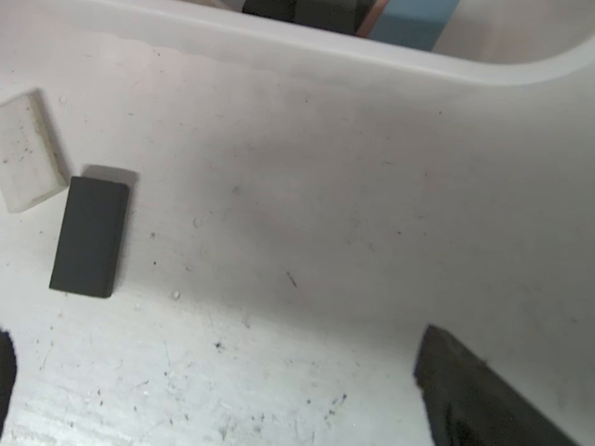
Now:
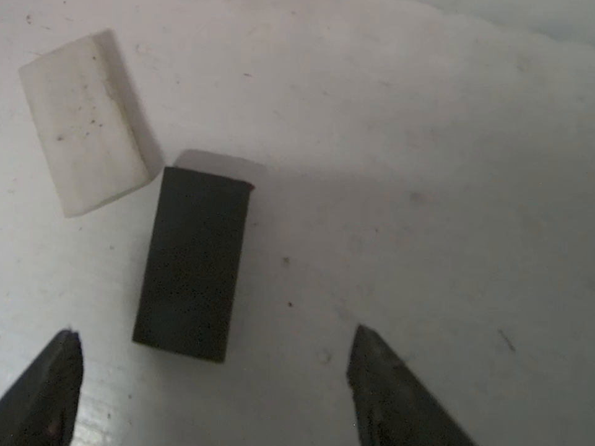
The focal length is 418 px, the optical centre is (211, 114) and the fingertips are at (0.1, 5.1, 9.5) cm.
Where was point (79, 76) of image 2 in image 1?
[18, 120]
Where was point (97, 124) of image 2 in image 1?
[29, 151]
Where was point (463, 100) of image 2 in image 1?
[269, 124]
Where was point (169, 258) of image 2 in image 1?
[73, 237]
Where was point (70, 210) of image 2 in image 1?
[11, 208]
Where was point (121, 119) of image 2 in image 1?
[44, 147]
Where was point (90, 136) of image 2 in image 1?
[24, 159]
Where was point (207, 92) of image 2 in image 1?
[104, 127]
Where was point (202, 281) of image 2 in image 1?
[92, 248]
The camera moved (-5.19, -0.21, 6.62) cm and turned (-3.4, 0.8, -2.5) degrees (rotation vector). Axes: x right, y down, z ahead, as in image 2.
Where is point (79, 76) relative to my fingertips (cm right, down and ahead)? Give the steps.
In image 1: (18, 120)
Lens distortion: small
Without the rotation = (18, 120) rotated by (3.4, -0.8, 2.5) degrees = (11, 87)
Disparity in x = 11 - 79 = -68 px
Pixels from centre = 11 - 211 = -200 px
Depth = (focal length · move right - pixels from centre · move ahead) / disparity = (418 · (-5.19) - (-200) · 6.62) / (-68) = (-2169.42 - (-1324)) / (-68) = -845.42 / (-68) = 12.4 cm
Right of the camera = (x - centre x) · depth / focal length = (79 - 211) · 12.4 / 418 = -3.9 cm
Down from the camera = (y - centre y) · depth / focal length = (76 - 114) · 12.4 / 418 = -1.1 cm
From the fingertips = (right, down, depth) - fingertips = (-3.9, -1.1, 12.4) - (0.1, 5.1, 9.5) = (-4.0, -6.2, 2.9) cm
Between the fingers? no
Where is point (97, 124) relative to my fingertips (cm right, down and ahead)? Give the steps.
In image 1: (29, 151)
Lens distortion: small
Without the rotation = (29, 151) rotated by (3.4, -0.8, 2.5) degrees = (22, 118)
Disparity in x = 22 - 97 = -75 px
Pixels from centre = 22 - 211 = -189 px
Depth = (focal length · move right - pixels from centre · move ahead) / disparity = (418 · (-5.19) - (-189) · 6.62) / (-75) = (-2169.42 - (-1251.18)) / (-75) = -918.24 / (-75) = 12.2 cm
Right of the camera = (x - centre x) · depth / focal length = (97 - 211) · 12.2 / 418 = -3.3 cm
Down from the camera = (y - centre y) · depth / focal length = (124 - 114) · 12.2 / 418 = 0.3 cm
From the fingertips = (right, down, depth) - fingertips = (-3.3, 0.3, 12.2) - (0.1, 5.1, 9.5) = (-3.4, -4.8, 2.7) cm
Between the fingers? no
